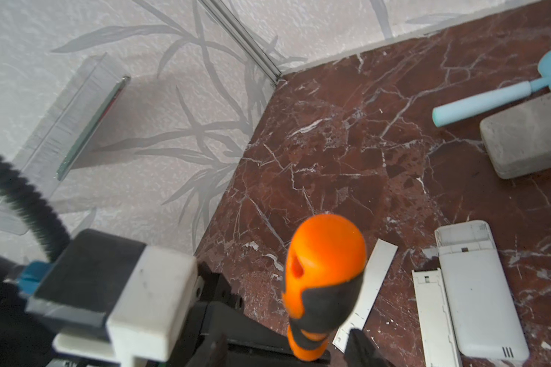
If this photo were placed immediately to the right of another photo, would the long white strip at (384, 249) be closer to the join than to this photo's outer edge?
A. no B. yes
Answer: A.
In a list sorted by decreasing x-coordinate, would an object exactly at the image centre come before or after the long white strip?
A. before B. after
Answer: B.
